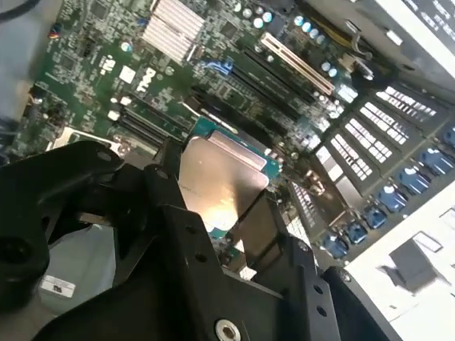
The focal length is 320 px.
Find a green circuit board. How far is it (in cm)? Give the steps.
Pixel: (98, 59)
Edges: (37, 77), (299, 74)
Size in the image = √((299 - 37)² + (77 - 74)²) = 262 px
Actual size ≈ 26.1 cm
Distance = focal length · actual size / size in the image = 320 · 26.1 / 262 = 31.9 cm
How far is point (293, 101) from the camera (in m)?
0.326
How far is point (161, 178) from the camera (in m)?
0.110
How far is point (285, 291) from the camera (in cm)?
9.5
